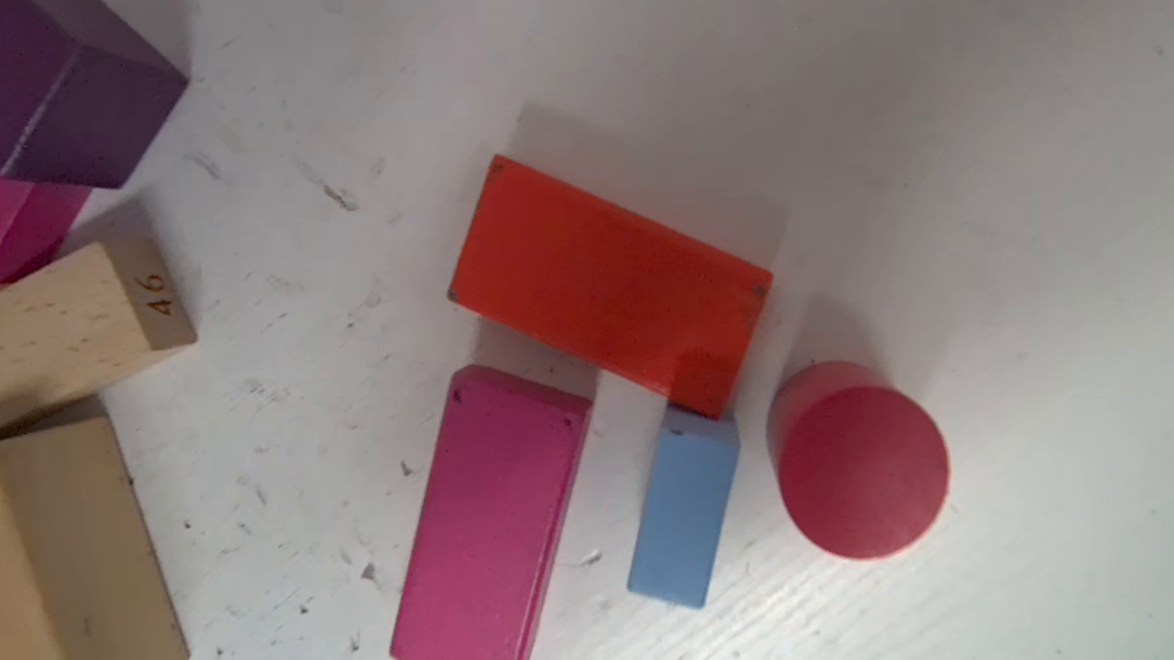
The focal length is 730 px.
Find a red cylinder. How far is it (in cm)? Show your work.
Pixel: (858, 469)
Endpoints: (778, 479), (942, 436)
Apparent span = sqrt((942 - 778)**2 + (479 - 436)**2) = 170 px
Physical span ~ 2.9 cm
Depth = focal length * physical span / apparent span = 730 * 2.9 / 170 = 12.5 cm
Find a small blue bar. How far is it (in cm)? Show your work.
Pixel: (685, 505)
Endpoints: (646, 497), (724, 515)
Apparent span = sqrt((724 - 646)**2 + (515 - 497)**2) = 80 px
Physical span ~ 1.4 cm
Depth = focal length * physical span / apparent span = 730 * 1.4 / 80 = 12.8 cm
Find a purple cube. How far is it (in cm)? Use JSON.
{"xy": [38, 68], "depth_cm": 13.3}
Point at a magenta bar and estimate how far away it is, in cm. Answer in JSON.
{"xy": [490, 529], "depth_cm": 15.0}
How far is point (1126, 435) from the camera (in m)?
0.15
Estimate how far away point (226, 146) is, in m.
0.16
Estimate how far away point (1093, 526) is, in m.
0.15
